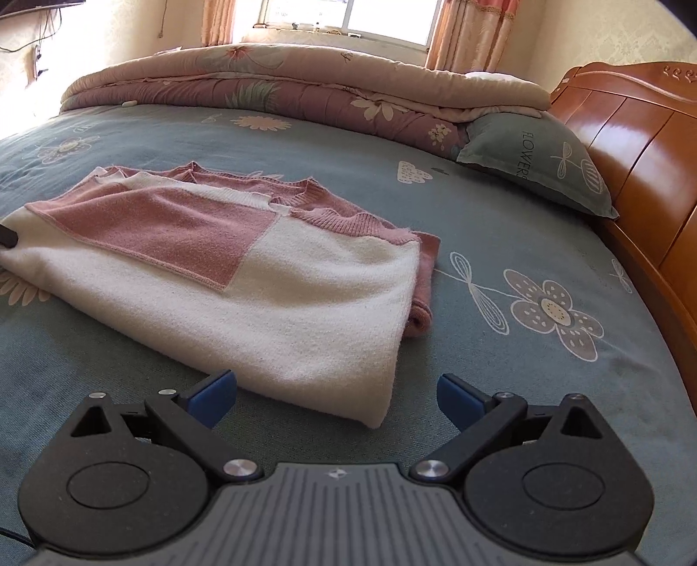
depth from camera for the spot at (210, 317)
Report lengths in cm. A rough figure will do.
21cm or so.
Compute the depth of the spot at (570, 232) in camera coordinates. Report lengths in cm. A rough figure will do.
Looks like 55cm.
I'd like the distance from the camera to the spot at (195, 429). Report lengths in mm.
That's 69mm.
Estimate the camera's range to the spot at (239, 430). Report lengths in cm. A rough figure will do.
Somewhere near 17cm.
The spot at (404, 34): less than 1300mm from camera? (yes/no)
No.
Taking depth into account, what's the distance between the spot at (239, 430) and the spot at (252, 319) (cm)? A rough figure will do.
Roughly 8cm.
